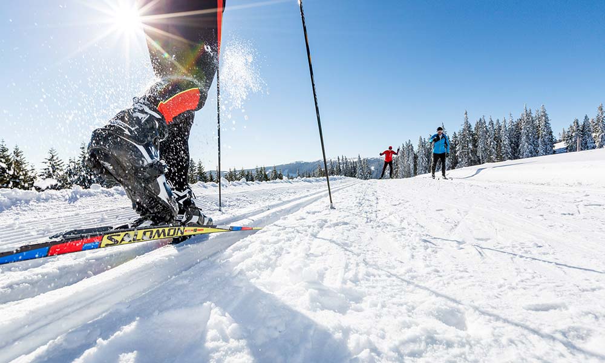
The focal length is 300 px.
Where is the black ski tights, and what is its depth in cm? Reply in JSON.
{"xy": [177, 150], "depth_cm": 87.8}
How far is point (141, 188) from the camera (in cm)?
70.2
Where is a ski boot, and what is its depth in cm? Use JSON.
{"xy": [135, 161], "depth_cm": 66.5}
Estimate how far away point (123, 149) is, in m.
0.651
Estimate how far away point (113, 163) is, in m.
0.665
